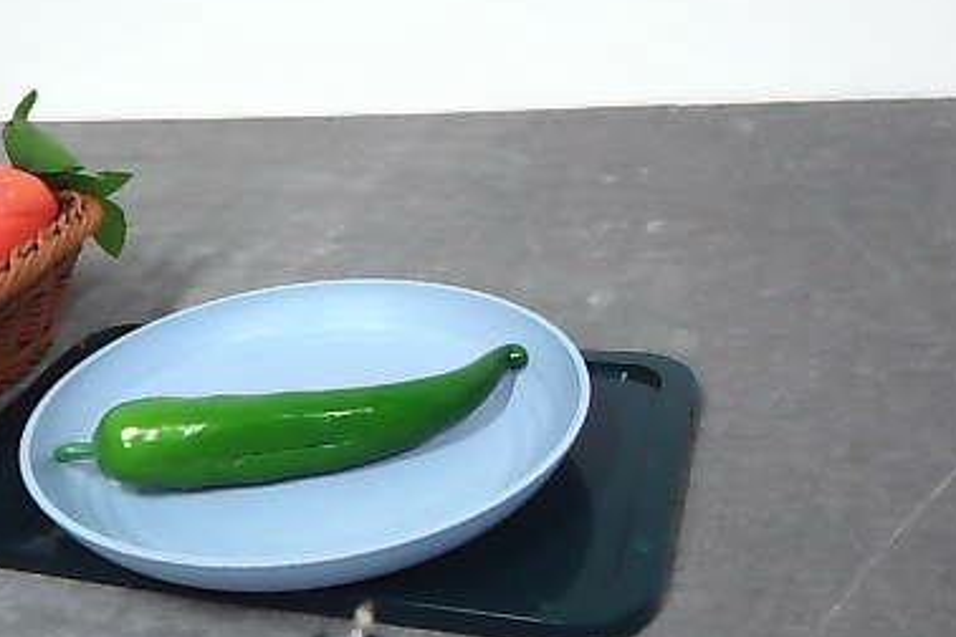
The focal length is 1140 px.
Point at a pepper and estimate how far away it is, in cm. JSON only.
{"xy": [231, 436], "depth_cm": 38.4}
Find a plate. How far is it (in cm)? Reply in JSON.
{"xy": [350, 524], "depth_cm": 37.4}
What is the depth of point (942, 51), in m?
0.642
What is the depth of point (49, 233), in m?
0.472
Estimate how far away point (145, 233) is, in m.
0.635
